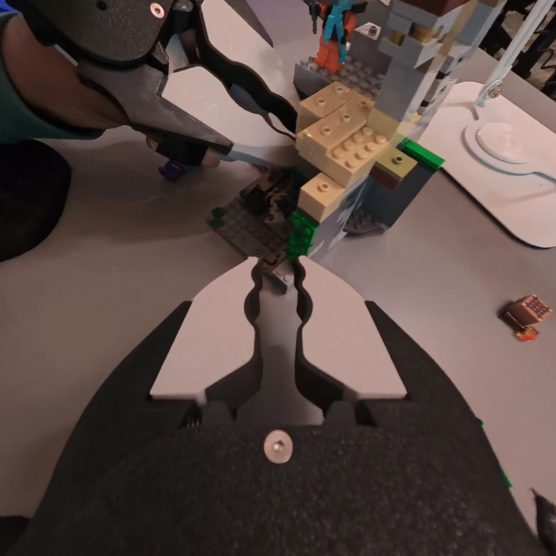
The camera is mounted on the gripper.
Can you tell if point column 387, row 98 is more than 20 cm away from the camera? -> no
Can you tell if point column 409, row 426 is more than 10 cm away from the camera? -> no
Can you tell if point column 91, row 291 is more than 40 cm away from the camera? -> no
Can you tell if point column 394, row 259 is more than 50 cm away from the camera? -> no
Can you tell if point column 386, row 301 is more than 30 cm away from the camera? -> no
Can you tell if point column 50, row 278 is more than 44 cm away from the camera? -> no
